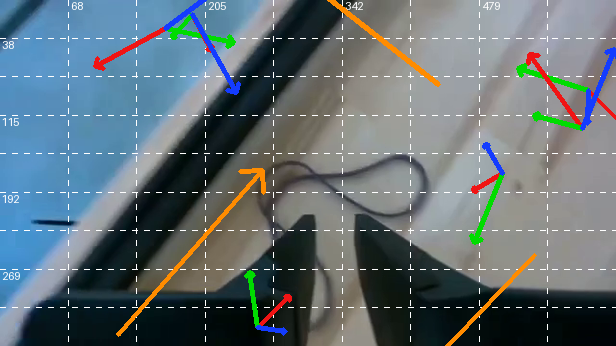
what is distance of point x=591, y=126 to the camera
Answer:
The camera is 16.2 centimeters from point x=591, y=126.
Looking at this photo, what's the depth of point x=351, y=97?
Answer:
Point x=351, y=97 sits about 16.9 centimeters away.
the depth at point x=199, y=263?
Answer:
Close to 15.6 centimeters.
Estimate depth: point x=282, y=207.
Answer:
Roughly 16.0 centimeters from the viewpoint.
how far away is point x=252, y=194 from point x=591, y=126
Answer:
About 18.1 centimeters apart.
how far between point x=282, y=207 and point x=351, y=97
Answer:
It comes to 7.0 centimeters.
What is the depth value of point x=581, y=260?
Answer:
15.0 centimeters or so.
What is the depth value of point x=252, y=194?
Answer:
16.1 centimeters or so.
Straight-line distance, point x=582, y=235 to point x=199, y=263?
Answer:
Just about 19.1 centimeters.
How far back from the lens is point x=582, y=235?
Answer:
It's roughly 15.2 centimeters from the lens.
